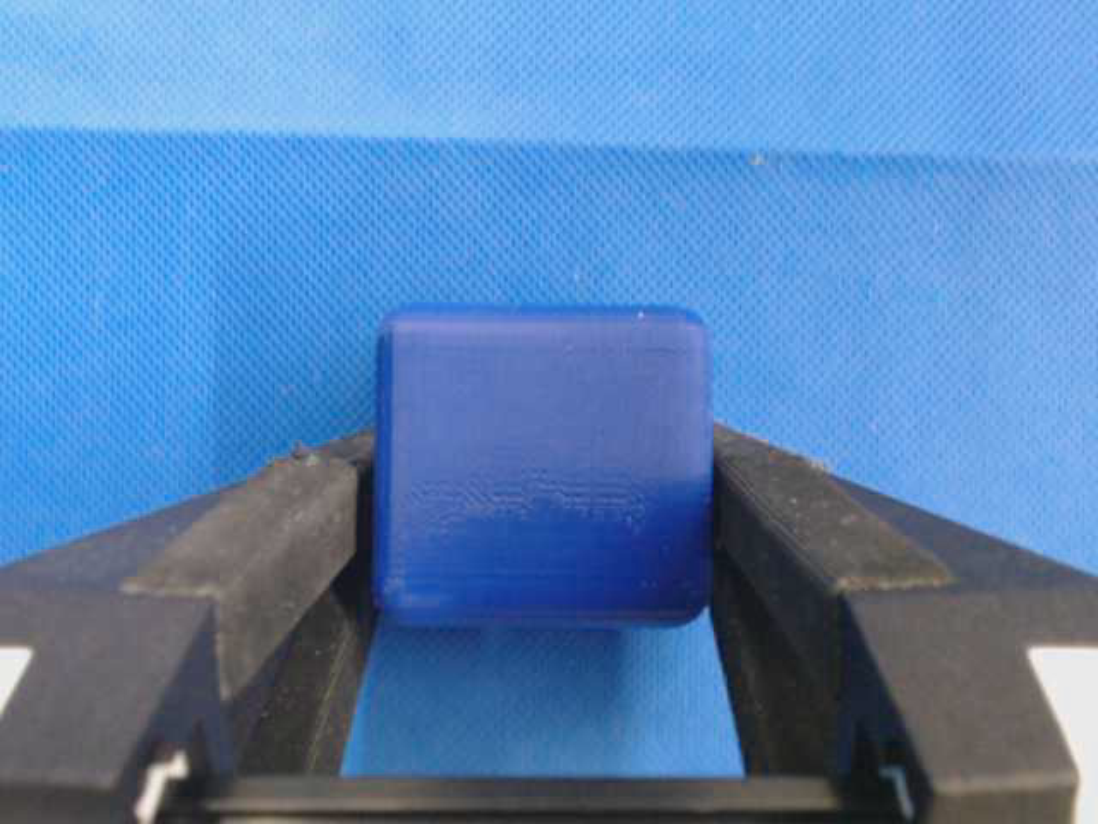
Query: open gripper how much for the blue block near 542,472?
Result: Roughly 41 mm.
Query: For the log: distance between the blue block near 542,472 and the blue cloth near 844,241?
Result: It comes to 75 mm.
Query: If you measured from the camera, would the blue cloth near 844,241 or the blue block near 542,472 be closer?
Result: The closer one is the blue block.
